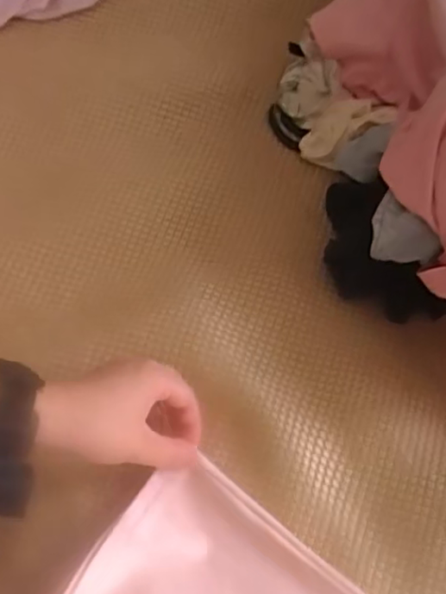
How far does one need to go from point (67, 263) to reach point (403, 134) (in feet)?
0.925

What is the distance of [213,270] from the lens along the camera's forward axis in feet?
1.695

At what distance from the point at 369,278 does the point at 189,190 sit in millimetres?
178

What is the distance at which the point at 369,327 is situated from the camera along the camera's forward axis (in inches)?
19.46

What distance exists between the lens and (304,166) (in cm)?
58.6

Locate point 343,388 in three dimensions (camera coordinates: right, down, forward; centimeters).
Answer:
(9.2, 6.9, 46.1)

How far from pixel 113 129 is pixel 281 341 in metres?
0.266

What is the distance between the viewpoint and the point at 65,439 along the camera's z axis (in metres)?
0.352

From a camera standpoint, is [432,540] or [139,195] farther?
[139,195]

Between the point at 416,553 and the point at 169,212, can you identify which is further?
the point at 169,212

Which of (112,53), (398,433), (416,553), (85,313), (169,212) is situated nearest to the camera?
(416,553)

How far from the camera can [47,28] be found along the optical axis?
2.197 ft

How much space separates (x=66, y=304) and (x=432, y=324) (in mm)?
293

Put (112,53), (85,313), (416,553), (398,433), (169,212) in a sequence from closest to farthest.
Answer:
(416,553) → (398,433) → (85,313) → (169,212) → (112,53)

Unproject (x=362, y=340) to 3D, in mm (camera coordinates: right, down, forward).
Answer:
(111, 35, 487)

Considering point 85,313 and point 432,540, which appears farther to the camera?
point 85,313

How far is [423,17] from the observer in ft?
1.688

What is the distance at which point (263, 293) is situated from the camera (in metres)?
0.505

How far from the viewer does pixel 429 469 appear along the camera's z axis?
1.408 feet

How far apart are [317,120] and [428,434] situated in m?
0.301

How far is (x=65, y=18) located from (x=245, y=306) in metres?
0.372

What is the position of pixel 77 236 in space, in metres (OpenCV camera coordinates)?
(-0.122, -0.048, 0.542)

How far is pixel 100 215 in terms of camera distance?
55.5 cm
